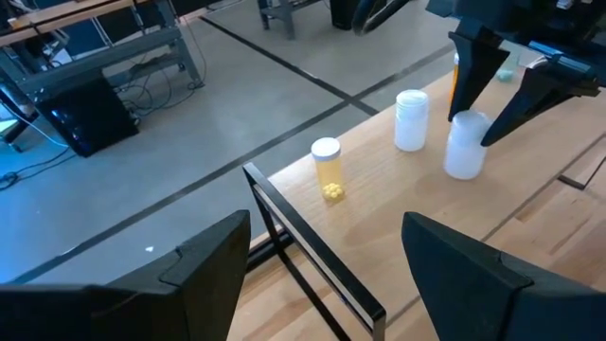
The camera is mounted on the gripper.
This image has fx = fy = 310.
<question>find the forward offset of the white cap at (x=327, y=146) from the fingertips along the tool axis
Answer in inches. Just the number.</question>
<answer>7.0</answer>
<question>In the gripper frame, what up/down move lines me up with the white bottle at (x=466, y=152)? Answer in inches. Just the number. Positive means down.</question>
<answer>0.9</answer>
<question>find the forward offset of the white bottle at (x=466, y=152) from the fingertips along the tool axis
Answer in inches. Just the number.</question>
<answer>7.0</answer>
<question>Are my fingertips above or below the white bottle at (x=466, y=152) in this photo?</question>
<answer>below</answer>
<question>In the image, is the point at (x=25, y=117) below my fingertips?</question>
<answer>no</answer>
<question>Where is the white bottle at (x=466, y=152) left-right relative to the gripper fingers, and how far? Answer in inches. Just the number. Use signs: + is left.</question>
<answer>-5.5</answer>
